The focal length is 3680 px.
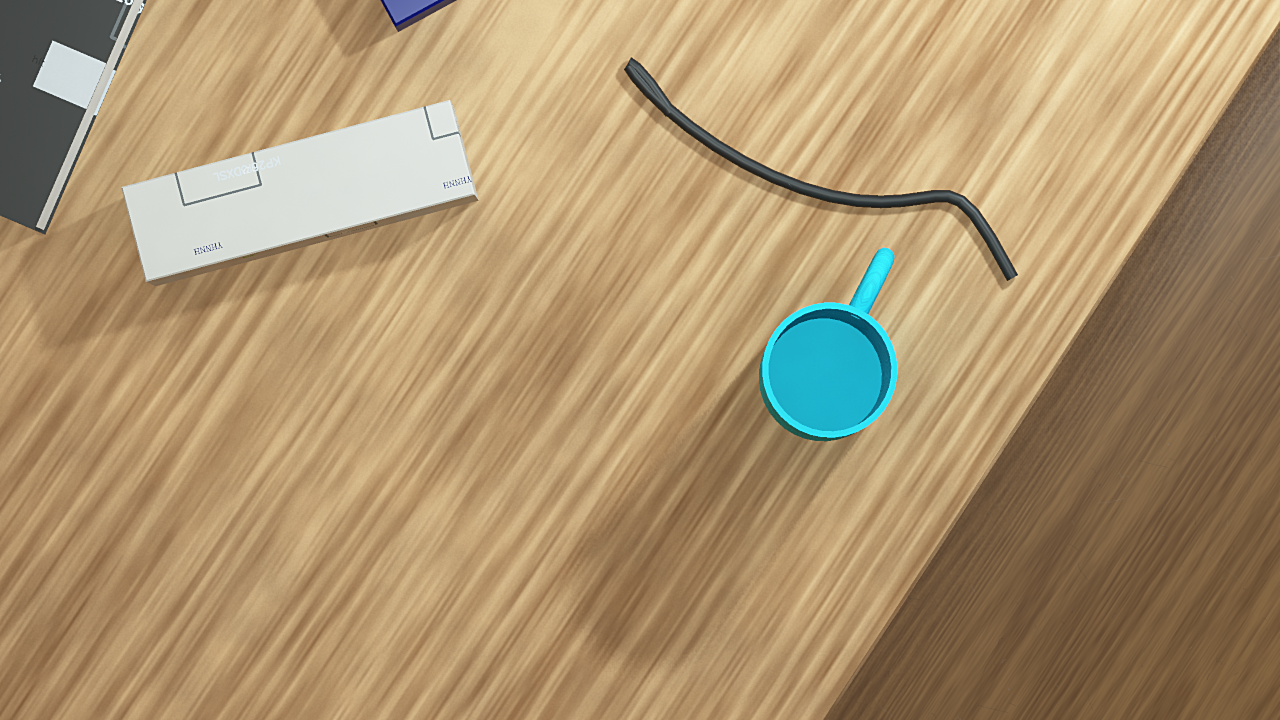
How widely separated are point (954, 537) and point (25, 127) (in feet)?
3.017

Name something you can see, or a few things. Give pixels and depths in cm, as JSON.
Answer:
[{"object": "box", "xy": [299, 193], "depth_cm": 185.9}]

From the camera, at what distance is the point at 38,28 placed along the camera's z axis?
6.133 ft

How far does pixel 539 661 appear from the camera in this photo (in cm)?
188.4

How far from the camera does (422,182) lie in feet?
6.098

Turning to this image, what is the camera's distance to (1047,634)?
257.3cm

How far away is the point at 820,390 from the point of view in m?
1.884

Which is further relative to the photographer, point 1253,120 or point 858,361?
point 1253,120

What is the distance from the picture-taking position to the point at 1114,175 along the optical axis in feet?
6.204

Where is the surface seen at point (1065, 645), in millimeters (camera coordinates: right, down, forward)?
(298, 200, 2572)

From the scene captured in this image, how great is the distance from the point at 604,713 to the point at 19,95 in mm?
434

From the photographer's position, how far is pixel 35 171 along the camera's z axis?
6.122 feet

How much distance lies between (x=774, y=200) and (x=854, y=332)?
0.080 m

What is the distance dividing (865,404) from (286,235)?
308 mm

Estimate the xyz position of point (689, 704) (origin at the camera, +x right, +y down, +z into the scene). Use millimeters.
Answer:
(25, 176, 1883)

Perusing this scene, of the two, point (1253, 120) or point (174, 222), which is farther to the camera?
point (1253, 120)

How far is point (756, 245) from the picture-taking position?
189.2cm
